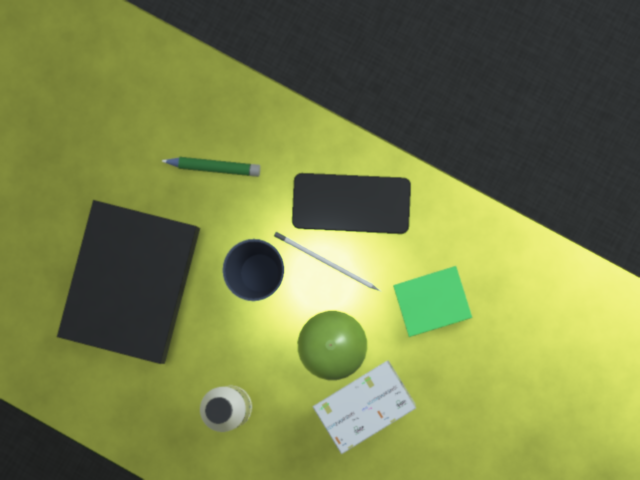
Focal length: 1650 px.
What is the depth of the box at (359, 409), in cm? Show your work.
Real size ≈ 9.8 cm
Edges: (327, 430), (402, 383)
Size in pixels = √((402 − 327)² + (430 − 383)²) = 89 px
Depth = focal length × real size ÷ size in pixels = 1650 × 9.8 ÷ 89 = 181.7 cm
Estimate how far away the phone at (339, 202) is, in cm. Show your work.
Real size ≈ 14.0 cm
Edges: (293, 200), (409, 206)
Size in pixels = √((409 − 293)² + (206 − 200)²) = 116 px
Depth = focal length × real size ÷ size in pixels = 1650 × 14.0 ÷ 116 = 199.1 cm
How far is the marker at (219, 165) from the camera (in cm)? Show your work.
Real size ≈ 12.0 cm
Edges: (162, 160), (259, 170)
Size in pixels = √((259 − 162)² + (170 − 160)²) = 98 px
Depth = focal length × real size ÷ size in pixels = 1650 × 12.0 ÷ 98 = 202.0 cm
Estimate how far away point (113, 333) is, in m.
1.964
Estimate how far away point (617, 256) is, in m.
2.796
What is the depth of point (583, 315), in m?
1.971
